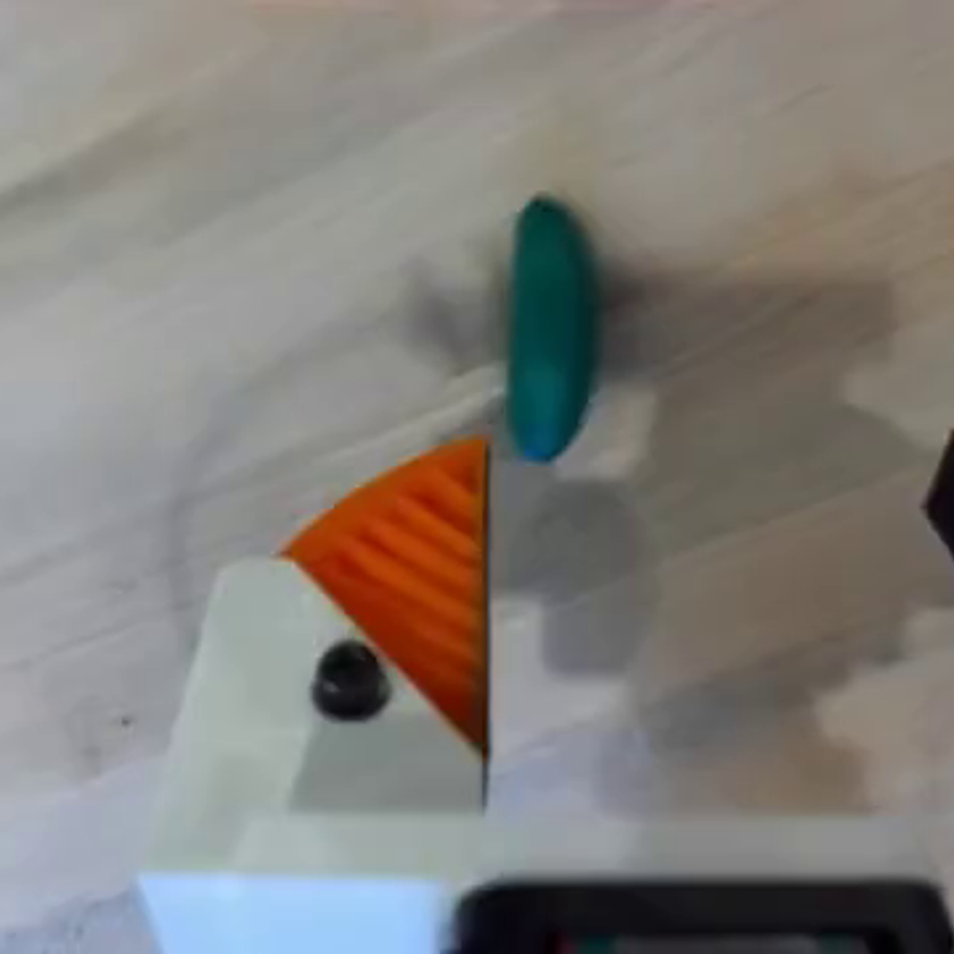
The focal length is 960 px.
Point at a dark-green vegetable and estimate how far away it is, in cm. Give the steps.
Location: (552, 324)
Opposite edges: (547, 463), (561, 203)
Size in pixels = √((561 - 547)² + (463 - 203)²) = 260 px
Real size ≈ 8.8 cm
Distance = focal length × real size / size in pixels = 960 × 8.8 / 260 = 32.5 cm
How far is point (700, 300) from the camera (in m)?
0.353
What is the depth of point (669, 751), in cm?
35.3
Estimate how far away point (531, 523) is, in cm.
35.9
